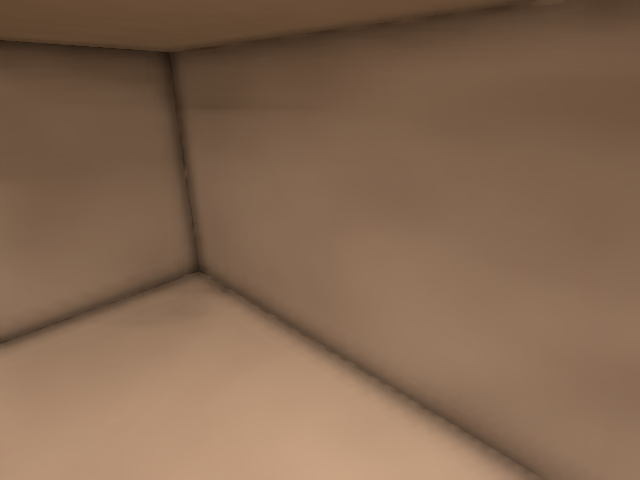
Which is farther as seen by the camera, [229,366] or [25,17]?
[229,366]

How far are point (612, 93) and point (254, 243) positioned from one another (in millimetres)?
450

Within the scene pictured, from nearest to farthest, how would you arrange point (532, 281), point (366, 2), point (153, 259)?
point (366, 2), point (532, 281), point (153, 259)

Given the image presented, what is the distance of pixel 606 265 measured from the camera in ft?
0.846

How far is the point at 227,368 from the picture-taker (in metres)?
0.475

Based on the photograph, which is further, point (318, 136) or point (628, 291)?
point (318, 136)

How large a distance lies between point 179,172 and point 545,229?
570mm

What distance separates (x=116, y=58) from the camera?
532 millimetres

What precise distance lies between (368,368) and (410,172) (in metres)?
0.256

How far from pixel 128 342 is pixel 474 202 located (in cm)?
49.2

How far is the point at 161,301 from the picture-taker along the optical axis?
62.4 cm

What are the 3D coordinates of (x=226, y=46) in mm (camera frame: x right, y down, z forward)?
(-123, -254, 479)

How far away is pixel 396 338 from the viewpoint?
41.5cm

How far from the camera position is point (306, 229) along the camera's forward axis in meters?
0.470

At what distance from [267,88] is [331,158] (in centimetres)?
12.9

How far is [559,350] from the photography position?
0.296 m

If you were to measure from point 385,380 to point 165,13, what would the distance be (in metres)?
0.433

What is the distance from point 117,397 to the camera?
43.0 cm

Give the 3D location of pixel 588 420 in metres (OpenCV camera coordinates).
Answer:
(0.217, 0.146, 0.295)

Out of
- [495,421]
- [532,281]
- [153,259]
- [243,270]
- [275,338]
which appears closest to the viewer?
[532,281]

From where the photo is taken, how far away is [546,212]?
10.81 inches

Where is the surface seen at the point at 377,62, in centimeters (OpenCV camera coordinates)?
(5.3, -16.3, 33.6)
